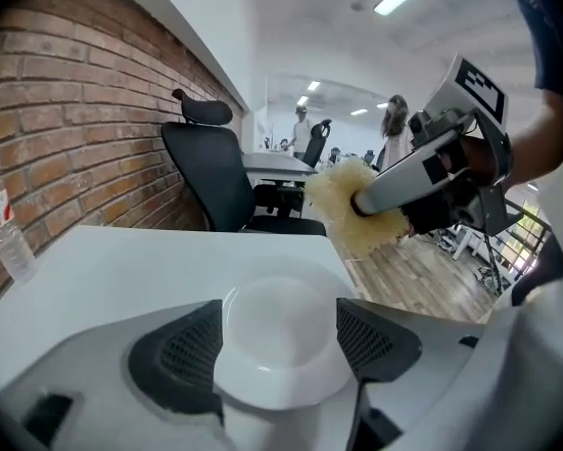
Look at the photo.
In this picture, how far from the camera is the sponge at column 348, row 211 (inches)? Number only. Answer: 5
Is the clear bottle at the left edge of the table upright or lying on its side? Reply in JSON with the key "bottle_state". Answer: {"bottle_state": "upright"}
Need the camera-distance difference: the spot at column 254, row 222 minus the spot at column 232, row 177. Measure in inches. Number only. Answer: 8
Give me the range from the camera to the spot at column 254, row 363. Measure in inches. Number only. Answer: 4
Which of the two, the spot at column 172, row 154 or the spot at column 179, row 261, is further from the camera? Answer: spot at column 172, row 154
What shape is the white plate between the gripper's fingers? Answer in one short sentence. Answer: The plate is round.
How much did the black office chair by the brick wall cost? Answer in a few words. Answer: Can't tell from the photo.
